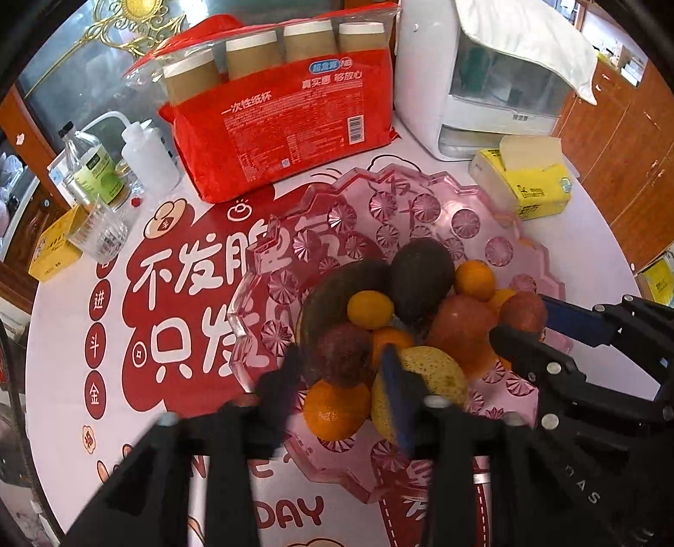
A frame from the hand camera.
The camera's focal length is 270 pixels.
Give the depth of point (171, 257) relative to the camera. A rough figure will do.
About 280 mm
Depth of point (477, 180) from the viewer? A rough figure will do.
About 311 mm
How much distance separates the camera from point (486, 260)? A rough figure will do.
About 225 mm
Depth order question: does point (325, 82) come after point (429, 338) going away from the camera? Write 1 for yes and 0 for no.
1
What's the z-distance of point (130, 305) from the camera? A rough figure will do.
About 252 mm
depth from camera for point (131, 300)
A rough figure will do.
About 255 mm
